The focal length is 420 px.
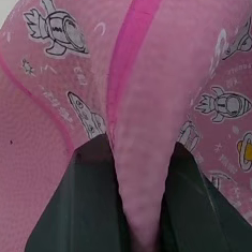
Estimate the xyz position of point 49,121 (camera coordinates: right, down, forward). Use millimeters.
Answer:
(-22, -1, 122)

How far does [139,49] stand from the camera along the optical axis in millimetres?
67

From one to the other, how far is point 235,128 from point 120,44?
4.02 inches

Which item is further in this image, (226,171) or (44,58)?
(226,171)

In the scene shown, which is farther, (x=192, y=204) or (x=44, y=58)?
(x=44, y=58)

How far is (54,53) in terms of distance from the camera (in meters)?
0.11

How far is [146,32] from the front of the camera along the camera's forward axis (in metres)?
0.07

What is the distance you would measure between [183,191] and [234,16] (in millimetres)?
31

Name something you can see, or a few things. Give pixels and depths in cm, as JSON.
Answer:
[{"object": "pink hat", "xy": [169, 60], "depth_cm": 6.6}]

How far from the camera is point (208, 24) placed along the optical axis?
2.75 inches

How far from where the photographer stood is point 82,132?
4.53 inches

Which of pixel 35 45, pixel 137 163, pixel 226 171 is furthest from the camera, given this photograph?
pixel 226 171

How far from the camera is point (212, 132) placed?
16.1cm

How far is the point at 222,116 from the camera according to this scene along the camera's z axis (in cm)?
16.0

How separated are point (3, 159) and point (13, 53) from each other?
0.121 ft

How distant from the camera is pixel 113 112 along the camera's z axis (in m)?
0.07

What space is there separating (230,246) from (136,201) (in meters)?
0.01

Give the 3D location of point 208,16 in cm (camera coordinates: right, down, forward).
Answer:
(1.3, -1.8, 7.0)
